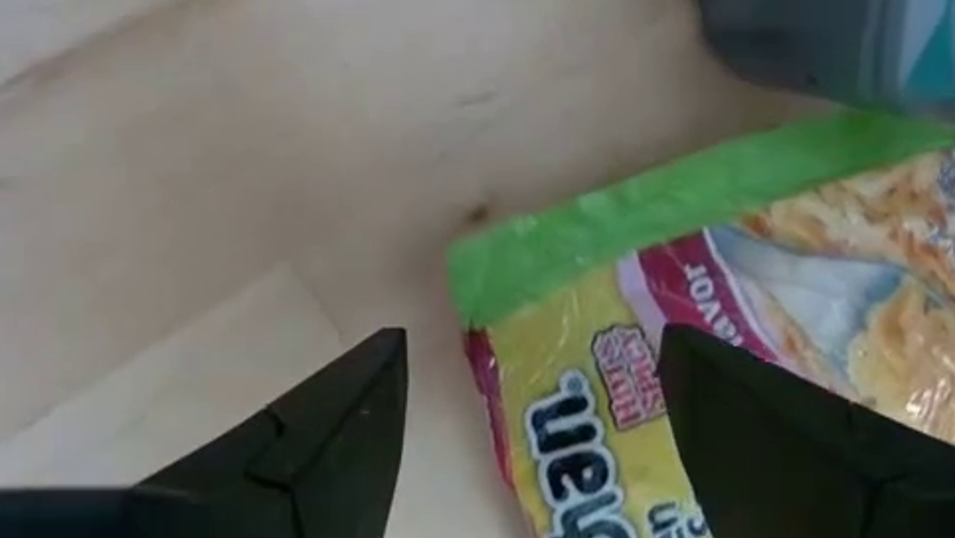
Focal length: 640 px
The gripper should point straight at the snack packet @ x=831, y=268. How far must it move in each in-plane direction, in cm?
right by 6.2, up by 0.6

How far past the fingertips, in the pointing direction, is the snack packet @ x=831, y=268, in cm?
2.0

